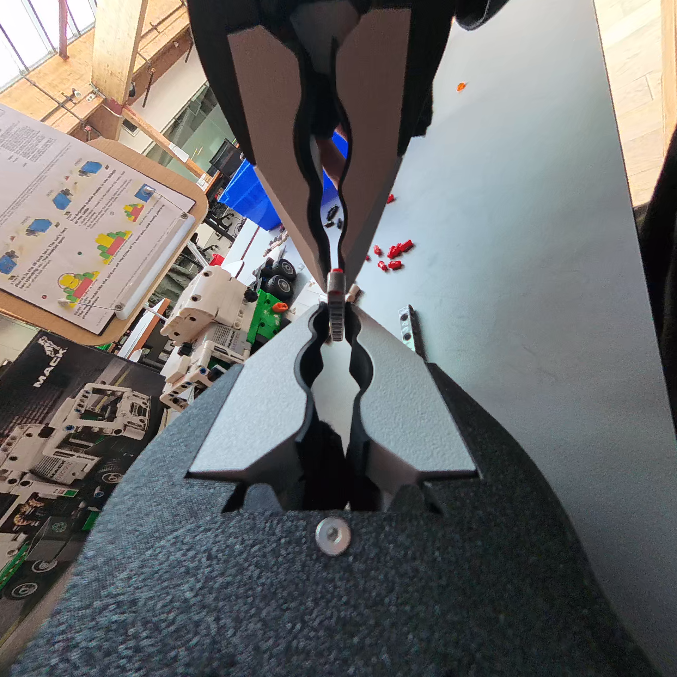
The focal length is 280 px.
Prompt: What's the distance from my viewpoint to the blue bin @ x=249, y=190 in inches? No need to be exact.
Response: 19 inches

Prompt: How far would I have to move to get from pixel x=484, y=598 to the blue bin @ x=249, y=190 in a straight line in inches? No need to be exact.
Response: 22 inches

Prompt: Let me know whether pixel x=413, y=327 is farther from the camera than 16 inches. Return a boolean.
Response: False

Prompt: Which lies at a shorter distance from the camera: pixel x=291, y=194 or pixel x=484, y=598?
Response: Pixel x=484, y=598

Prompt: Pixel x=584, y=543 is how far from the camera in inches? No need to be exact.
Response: 4 inches

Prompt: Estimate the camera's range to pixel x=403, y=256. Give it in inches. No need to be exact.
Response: 9 inches

